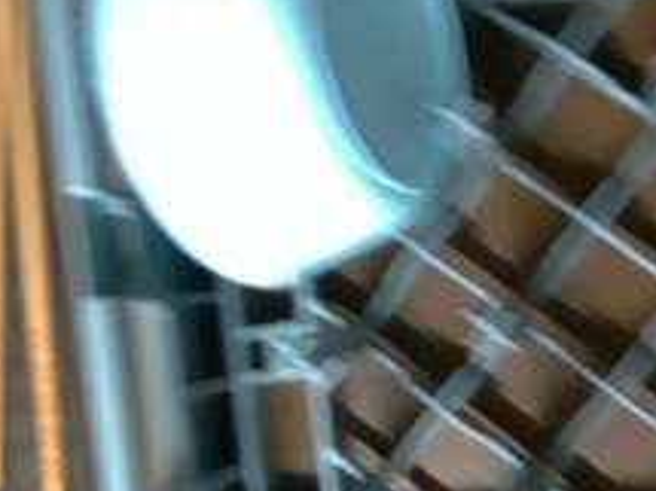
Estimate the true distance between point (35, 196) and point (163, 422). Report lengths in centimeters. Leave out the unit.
13.6
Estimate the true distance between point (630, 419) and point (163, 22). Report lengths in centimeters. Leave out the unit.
19.7
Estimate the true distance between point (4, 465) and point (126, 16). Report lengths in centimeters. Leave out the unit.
22.8
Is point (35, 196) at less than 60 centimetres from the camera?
yes
